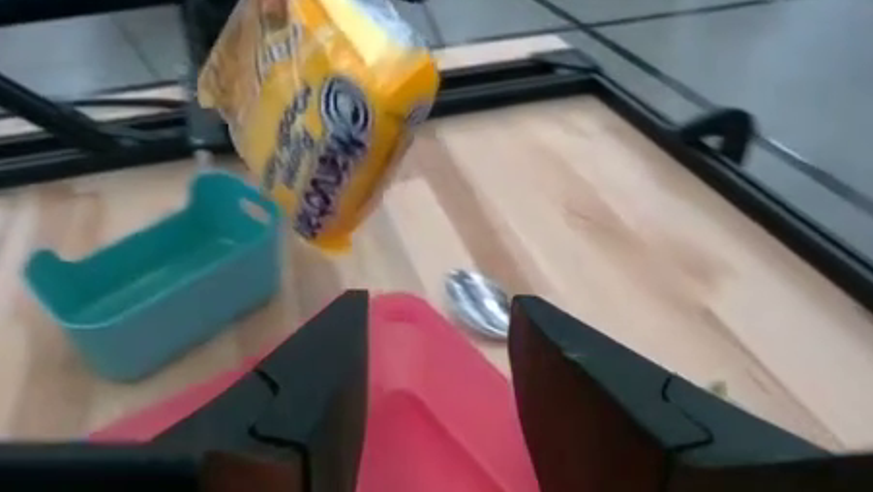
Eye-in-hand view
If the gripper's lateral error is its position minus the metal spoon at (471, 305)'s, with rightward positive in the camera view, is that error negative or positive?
negative
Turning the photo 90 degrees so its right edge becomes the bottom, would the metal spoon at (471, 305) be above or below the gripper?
below
